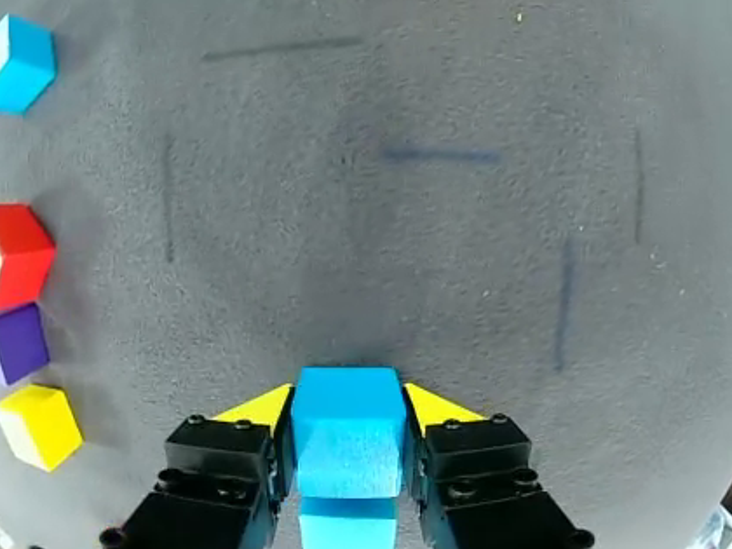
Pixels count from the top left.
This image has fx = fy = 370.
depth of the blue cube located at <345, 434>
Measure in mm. 84 mm.
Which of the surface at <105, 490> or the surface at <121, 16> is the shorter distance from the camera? The surface at <121, 16>.
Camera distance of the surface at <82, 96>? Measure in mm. 99 mm.
